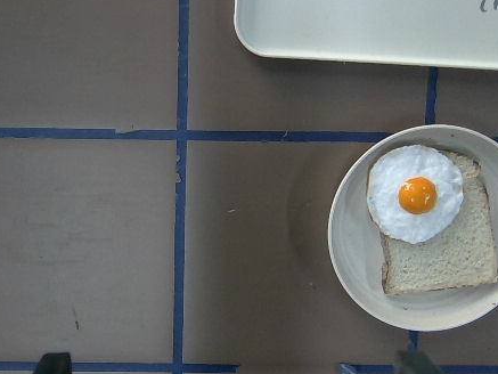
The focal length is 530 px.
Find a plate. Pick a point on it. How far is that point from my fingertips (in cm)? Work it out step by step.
Where the fingertips would meet: at (228, 366), depth ≈ 16.0 cm
Plate: at (356, 249), depth ≈ 52.1 cm
Forward = object depth - fingertip depth = 52.1 - 16.0 = 36.1 cm
Right of the fingertips ≈ 15.4 cm
Down from the fingertips ≈ 1.4 cm
Distance = √(forward² + right² + down²) = √(36.1² + 15.4² + 1.4²) = 39.3 cm
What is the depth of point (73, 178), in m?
0.519
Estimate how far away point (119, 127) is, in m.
0.513
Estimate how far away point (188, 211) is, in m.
0.524
